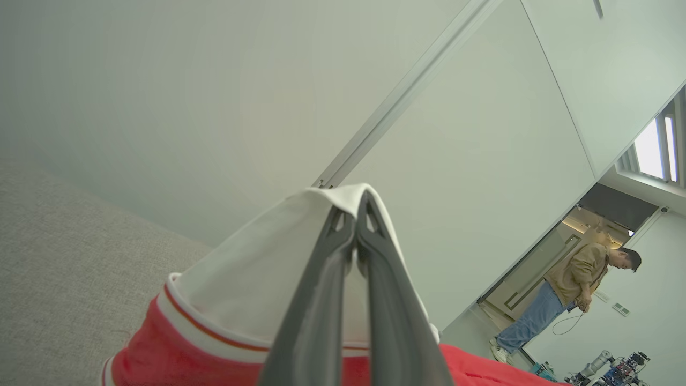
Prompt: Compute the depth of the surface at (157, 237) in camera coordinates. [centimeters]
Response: Roughly 32.2 centimeters.

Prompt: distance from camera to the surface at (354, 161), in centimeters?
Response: Looks like 71.6 centimeters.

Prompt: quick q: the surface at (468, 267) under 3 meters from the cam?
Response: Yes

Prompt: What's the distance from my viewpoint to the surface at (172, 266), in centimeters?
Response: It's roughly 29.9 centimeters from the lens.

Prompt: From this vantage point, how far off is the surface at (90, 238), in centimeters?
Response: The depth is 25.1 centimeters.

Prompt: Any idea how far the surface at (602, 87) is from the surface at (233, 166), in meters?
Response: It comes to 1.245 meters.

